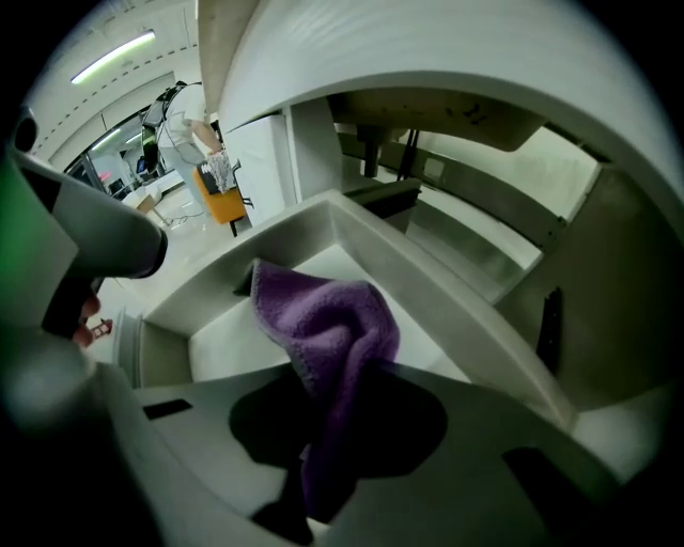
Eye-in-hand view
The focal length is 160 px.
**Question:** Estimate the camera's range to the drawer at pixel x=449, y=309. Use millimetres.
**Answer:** 81 mm, roughly.

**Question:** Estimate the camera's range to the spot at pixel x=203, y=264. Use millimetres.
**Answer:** Roughly 104 mm.

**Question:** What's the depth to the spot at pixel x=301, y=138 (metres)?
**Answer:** It's roughly 0.102 m from the lens.

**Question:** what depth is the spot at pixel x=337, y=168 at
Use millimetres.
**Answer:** Maybe 141 mm.

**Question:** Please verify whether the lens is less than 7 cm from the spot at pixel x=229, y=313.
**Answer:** No.

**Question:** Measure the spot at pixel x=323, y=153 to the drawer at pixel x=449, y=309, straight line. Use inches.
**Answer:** roughly 6.0 in

